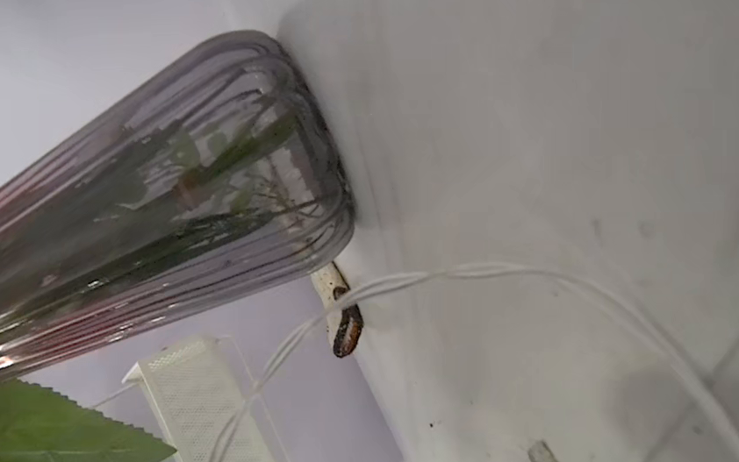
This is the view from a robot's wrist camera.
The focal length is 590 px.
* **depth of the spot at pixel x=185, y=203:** 0.237 meters
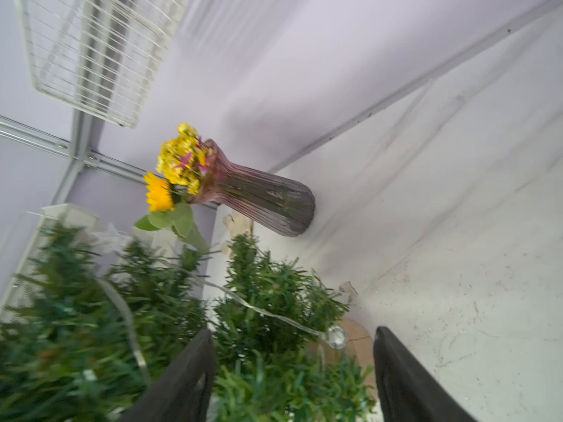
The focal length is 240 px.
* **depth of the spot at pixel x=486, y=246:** 0.241 meters
